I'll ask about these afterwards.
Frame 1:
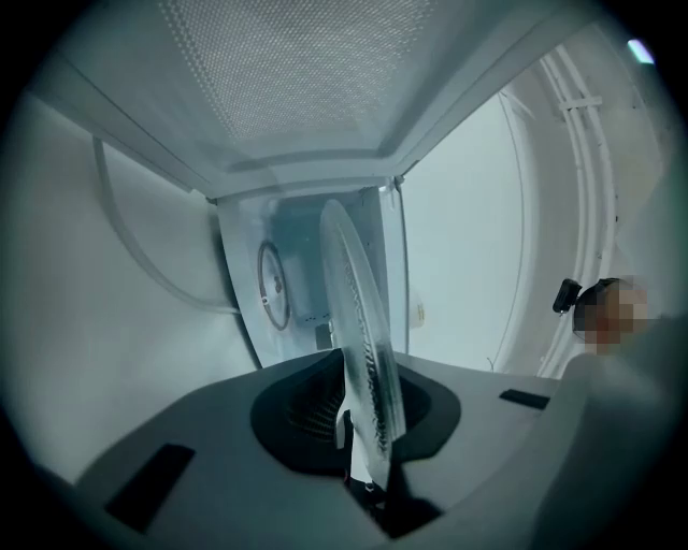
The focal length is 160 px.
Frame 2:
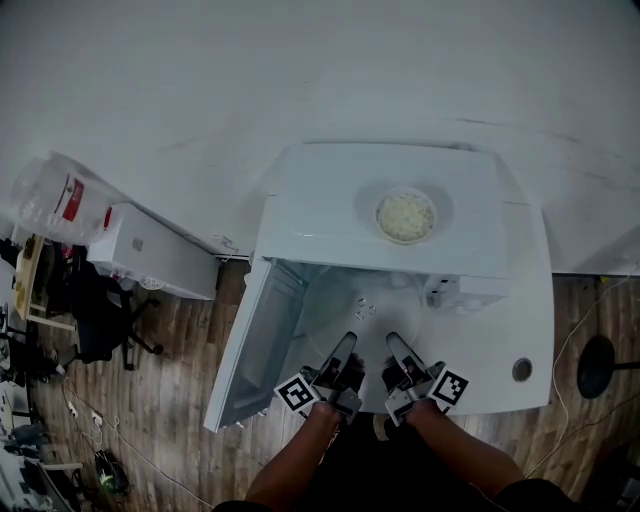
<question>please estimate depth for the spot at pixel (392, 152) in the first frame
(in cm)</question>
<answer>Around 13 centimeters.</answer>
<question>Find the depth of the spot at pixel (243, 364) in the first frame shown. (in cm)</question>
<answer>Around 20 centimeters.</answer>
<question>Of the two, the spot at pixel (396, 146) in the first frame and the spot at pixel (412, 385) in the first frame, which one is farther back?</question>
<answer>The spot at pixel (396, 146) in the first frame.</answer>
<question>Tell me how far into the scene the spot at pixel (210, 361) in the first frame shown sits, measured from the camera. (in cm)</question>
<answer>Around 13 centimeters.</answer>
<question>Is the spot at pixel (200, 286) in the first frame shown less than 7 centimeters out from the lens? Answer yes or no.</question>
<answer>No.</answer>
